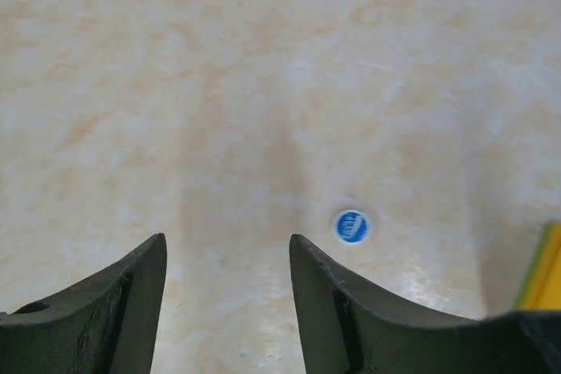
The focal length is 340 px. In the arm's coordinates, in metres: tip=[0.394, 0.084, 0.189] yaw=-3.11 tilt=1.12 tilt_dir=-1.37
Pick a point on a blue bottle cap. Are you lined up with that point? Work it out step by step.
Blue bottle cap: at (352, 226)
Where the gripper would land if it went straight down: (291, 255)
Error right in the image: about 0.053 m
Error up in the image: about 0.022 m
Image right, in the arm's axes = (cos(yaw), sin(yaw)) = (cos(-3.11), sin(-3.11)) = (-1.000, -0.032)
Image up, in the arm's axes = (-sin(yaw), cos(yaw)) = (0.032, -1.000)
Move = error right * image right + error up * image up = 0.053 * (-1.000, -0.032) + 0.022 * (0.032, -1.000) = (-0.052, -0.024) m
Target = tip + move = (0.394, 0.084) + (-0.052, -0.024) = (0.342, 0.060) m
Distance to move = sqrt((-0.052)^2 + (-0.024)^2) = 0.057 m
Lined up (within 0.02 m)? 0.057 >= 0.02, so no
